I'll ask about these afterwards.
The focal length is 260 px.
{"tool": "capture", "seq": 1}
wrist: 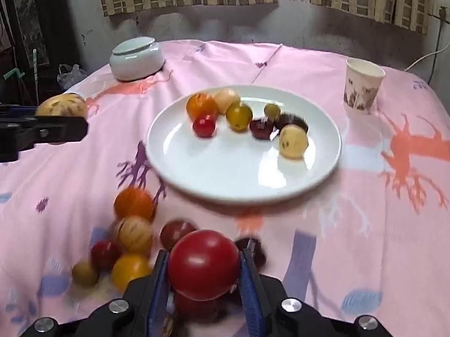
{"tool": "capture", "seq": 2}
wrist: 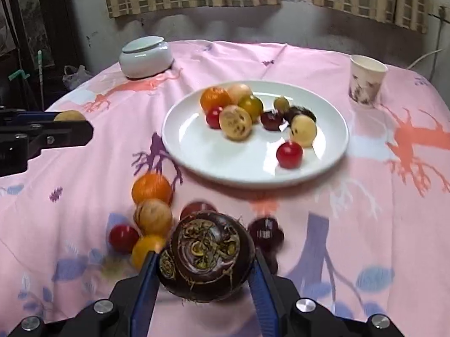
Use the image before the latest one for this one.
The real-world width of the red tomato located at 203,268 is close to 3.0 cm.
